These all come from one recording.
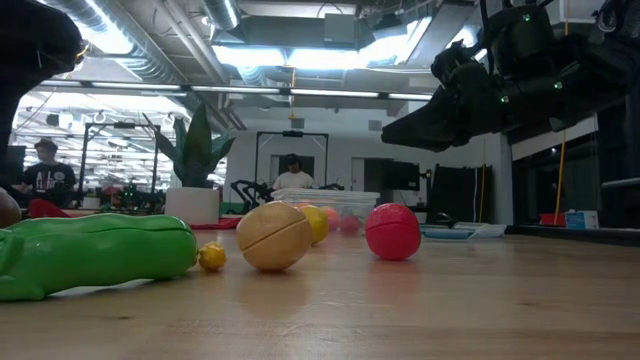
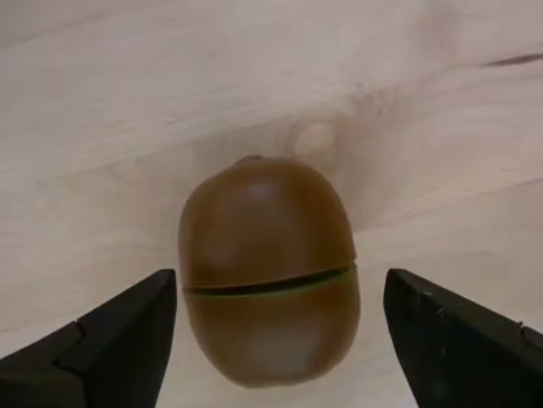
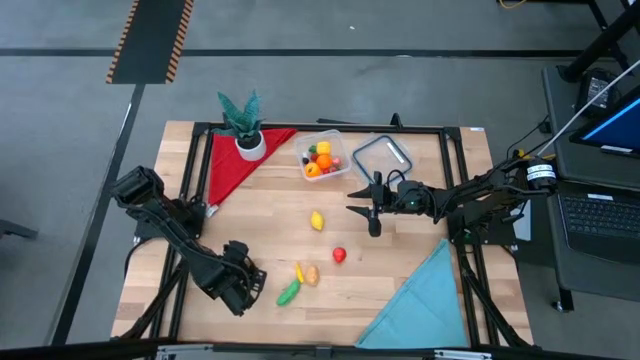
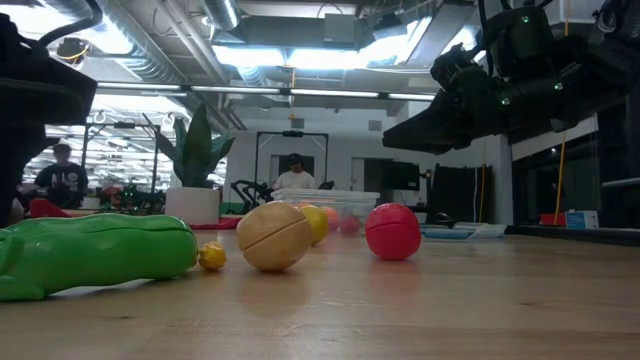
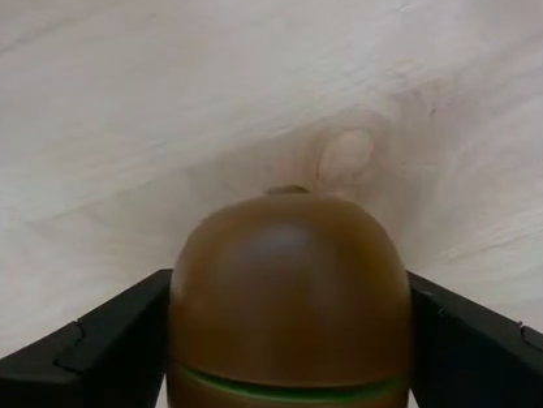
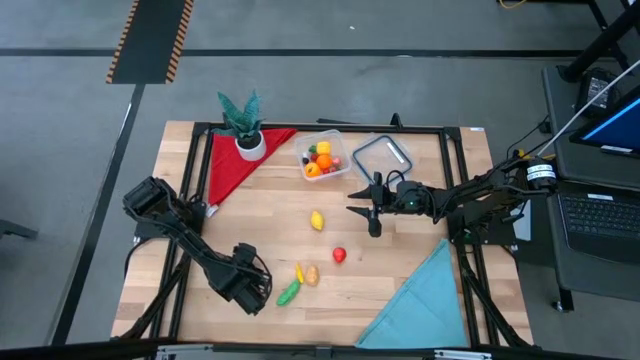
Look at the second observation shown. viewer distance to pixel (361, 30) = 14.4 centimetres
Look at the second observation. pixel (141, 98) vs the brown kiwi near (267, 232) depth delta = 3.1 centimetres
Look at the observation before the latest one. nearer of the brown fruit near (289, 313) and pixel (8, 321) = the brown fruit near (289, 313)
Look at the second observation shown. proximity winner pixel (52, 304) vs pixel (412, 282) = pixel (412, 282)
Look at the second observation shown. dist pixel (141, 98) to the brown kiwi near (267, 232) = 6.8 centimetres
